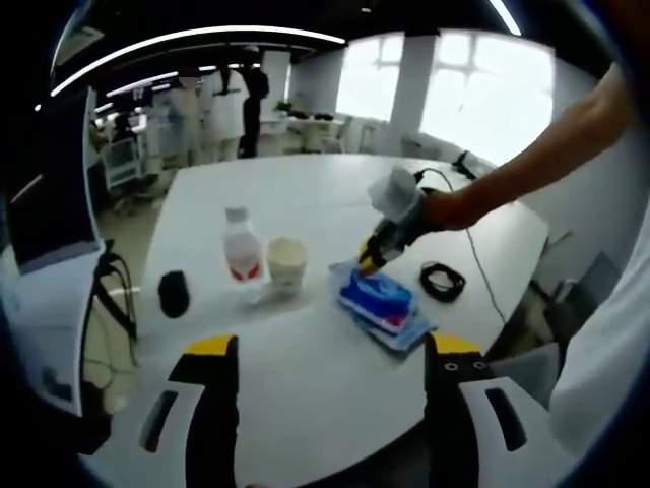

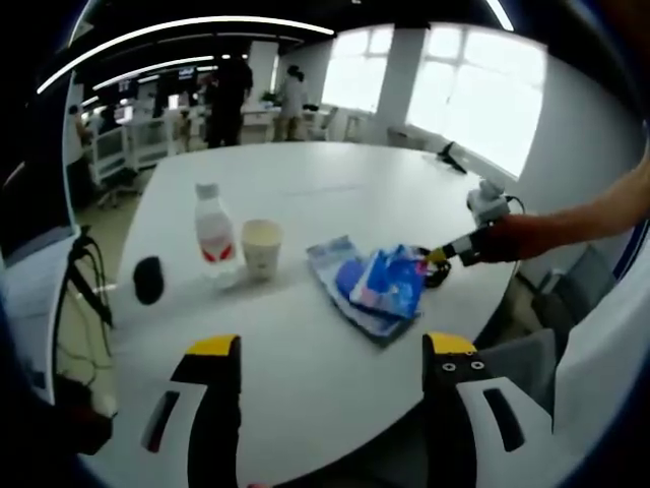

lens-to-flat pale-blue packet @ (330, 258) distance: 40.0 cm
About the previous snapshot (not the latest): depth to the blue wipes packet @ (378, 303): 34.8 cm
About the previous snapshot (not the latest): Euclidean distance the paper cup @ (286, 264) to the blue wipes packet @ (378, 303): 16.4 cm
